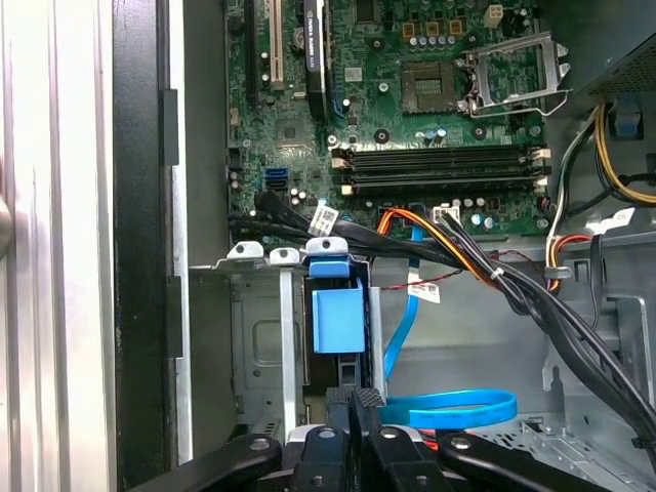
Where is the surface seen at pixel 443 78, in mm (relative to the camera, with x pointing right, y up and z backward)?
(92, 134, -315)

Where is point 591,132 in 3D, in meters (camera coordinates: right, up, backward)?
(0.198, 0.088, -0.299)

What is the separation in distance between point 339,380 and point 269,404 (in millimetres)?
169

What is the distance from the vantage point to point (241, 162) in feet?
1.007

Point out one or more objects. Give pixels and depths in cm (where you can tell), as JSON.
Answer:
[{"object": "grey drive cage", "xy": [257, 350], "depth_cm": 32.1}, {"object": "blue flat cable", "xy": [451, 411]}, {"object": "disk", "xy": [337, 321], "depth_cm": 16.6}]

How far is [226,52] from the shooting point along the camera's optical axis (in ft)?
1.059

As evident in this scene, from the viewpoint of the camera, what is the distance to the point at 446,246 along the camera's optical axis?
0.841 ft

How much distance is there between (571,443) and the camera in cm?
28.2

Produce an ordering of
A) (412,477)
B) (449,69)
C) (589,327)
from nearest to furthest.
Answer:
1. (412,477)
2. (589,327)
3. (449,69)

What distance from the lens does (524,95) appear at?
0.294 meters

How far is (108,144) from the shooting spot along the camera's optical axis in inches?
13.46

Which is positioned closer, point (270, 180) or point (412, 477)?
point (412, 477)

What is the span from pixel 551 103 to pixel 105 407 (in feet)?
1.374

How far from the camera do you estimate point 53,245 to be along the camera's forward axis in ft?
1.105

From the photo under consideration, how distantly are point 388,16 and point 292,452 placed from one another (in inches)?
12.45

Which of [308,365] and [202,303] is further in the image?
[202,303]

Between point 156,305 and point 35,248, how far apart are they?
25.8cm

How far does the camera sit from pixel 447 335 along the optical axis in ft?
1.055
